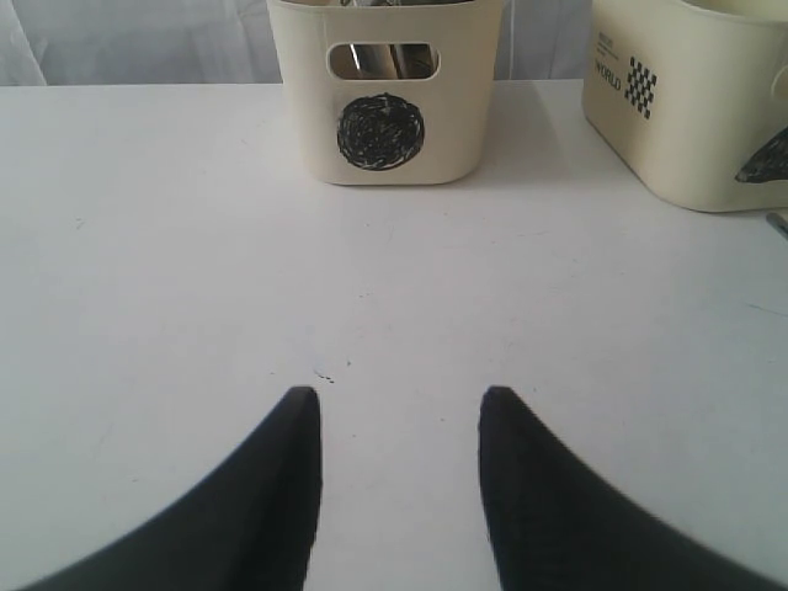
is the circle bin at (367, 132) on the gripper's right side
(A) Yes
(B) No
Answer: B
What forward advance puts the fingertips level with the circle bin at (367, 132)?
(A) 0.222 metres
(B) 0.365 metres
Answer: B
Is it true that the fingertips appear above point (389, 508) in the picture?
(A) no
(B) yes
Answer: B
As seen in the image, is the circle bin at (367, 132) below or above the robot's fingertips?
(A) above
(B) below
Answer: A
